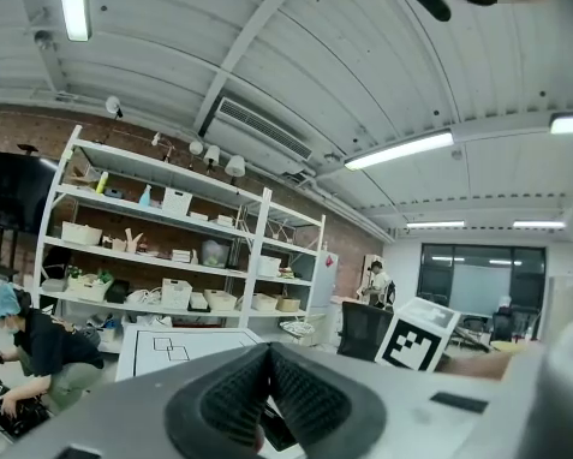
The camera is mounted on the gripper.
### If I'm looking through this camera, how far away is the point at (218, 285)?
That's 221.0 cm.

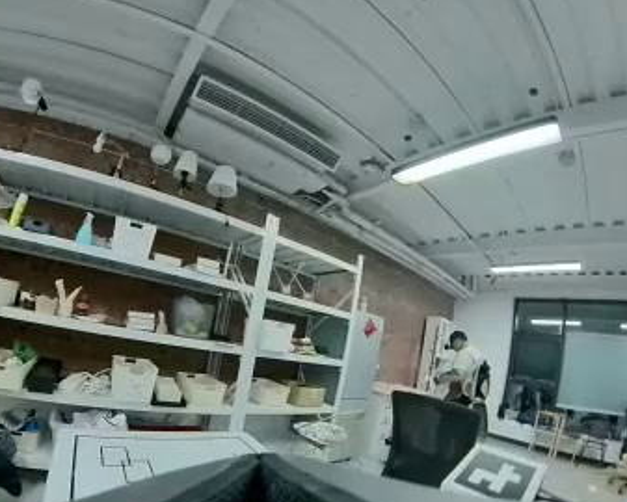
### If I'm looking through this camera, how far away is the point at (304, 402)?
That's 201.8 cm.

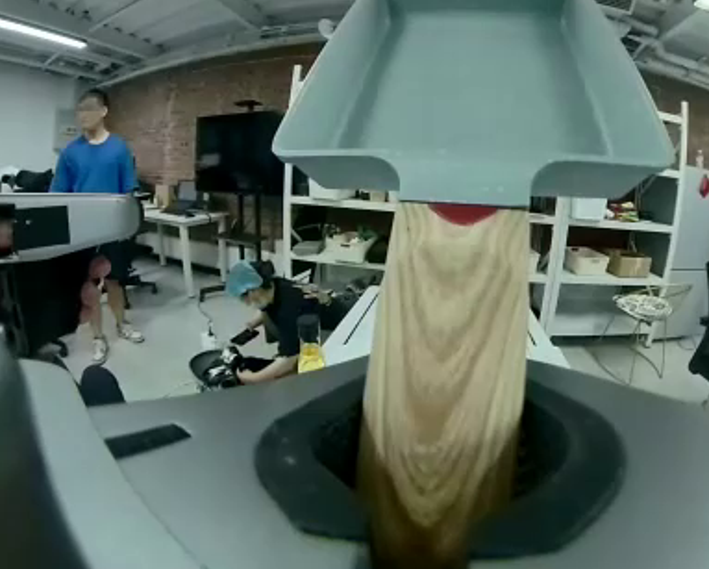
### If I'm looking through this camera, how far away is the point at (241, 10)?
That's 199.7 cm.

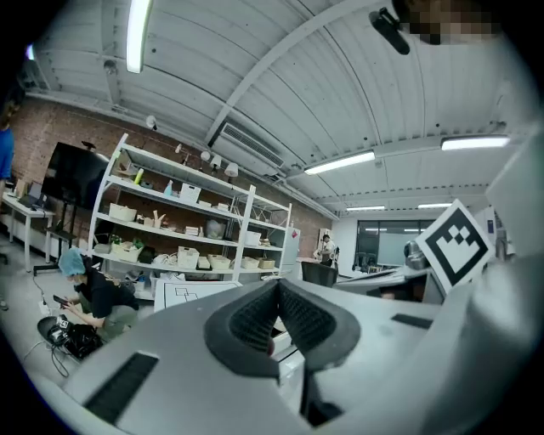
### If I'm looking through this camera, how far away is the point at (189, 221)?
That's 200.2 cm.

